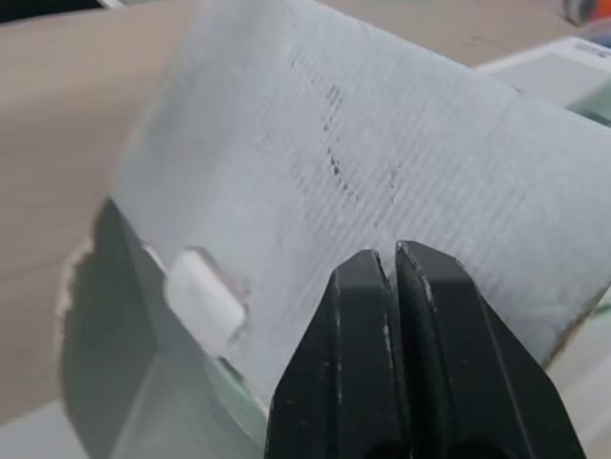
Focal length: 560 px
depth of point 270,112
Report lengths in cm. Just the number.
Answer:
14
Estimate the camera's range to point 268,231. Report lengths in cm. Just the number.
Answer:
13
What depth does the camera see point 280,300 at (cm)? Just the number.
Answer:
13
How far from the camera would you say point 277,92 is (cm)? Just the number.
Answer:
14
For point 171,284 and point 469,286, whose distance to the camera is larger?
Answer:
point 171,284
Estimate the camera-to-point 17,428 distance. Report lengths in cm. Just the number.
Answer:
22
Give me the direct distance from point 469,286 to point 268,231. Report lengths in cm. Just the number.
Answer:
6
